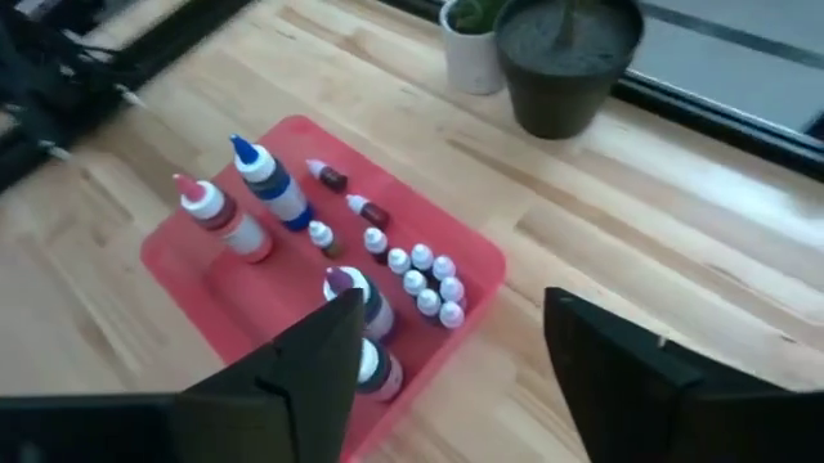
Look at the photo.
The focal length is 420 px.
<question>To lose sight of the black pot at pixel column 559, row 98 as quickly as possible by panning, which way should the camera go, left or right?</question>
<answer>left</answer>
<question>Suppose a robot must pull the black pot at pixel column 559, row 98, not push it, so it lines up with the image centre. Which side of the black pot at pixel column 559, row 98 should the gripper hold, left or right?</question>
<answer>left</answer>
